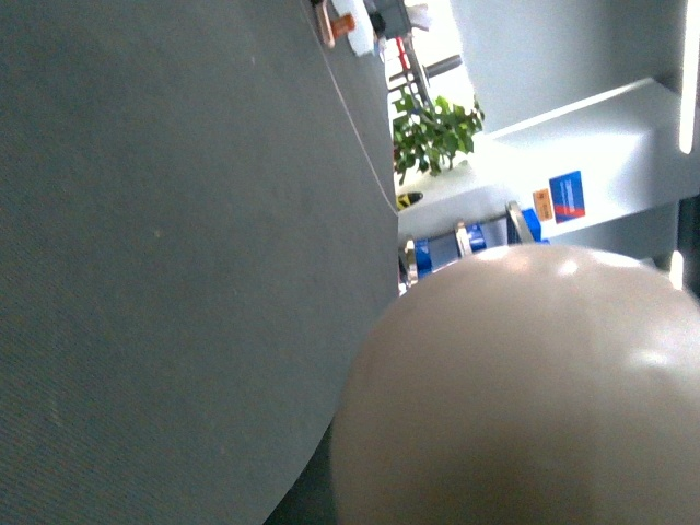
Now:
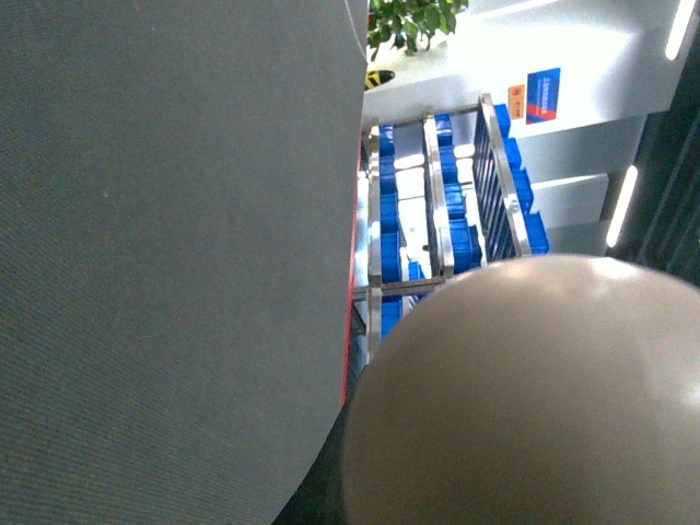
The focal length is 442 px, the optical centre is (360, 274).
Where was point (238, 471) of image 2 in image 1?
out of view
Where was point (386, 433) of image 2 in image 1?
on the gripper
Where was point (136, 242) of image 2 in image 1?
[237, 481]
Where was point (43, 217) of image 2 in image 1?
[184, 490]
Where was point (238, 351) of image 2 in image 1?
out of view
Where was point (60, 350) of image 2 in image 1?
out of view
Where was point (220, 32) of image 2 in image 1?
[283, 274]
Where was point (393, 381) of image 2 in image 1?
on the gripper
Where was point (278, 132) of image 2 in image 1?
[329, 327]
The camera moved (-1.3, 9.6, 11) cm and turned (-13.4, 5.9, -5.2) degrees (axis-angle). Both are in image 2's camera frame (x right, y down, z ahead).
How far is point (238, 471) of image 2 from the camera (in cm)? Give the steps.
Match in image 1: out of view, so can't triangulate
Estimated depth ≈ 37.4 cm
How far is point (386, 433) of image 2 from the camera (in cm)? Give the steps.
Match in image 1: it moves with the camera, so can't triangulate
Estimated depth ≈ 7.9 cm
